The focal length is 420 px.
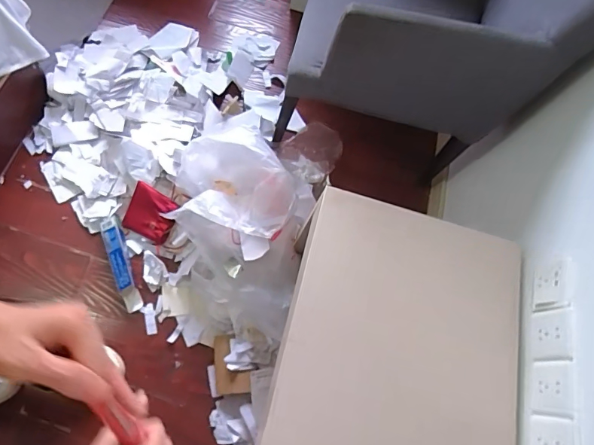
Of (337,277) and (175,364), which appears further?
(175,364)

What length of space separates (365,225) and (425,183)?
623 mm

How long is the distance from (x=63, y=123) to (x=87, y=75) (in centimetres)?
20.5

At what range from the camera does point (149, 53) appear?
1526 mm

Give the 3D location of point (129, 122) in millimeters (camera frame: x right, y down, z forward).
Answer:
(-585, -348, 1371)

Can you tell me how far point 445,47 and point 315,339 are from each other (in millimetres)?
662

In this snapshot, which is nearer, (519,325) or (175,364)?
(519,325)

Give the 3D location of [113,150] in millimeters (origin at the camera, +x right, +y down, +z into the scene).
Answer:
(-605, -237, 1295)

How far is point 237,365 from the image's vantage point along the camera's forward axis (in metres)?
1.14

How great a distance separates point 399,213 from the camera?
0.92m

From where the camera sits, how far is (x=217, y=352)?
3.815ft

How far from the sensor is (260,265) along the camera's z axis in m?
1.17

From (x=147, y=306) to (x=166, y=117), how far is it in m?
0.66

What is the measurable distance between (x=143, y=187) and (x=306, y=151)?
0.56 m

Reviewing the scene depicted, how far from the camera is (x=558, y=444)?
738 mm

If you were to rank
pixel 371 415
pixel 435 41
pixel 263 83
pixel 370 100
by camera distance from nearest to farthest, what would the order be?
pixel 435 41
pixel 371 415
pixel 370 100
pixel 263 83

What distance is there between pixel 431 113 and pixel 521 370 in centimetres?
55.7

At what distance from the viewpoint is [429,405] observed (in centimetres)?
92.3

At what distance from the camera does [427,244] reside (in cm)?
93.2

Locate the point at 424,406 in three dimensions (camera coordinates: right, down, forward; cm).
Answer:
(24.2, 35.8, 92.5)

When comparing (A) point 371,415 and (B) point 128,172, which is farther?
(B) point 128,172

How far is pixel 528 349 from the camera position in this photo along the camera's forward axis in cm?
85.0

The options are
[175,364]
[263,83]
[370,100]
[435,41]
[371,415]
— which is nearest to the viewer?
[435,41]
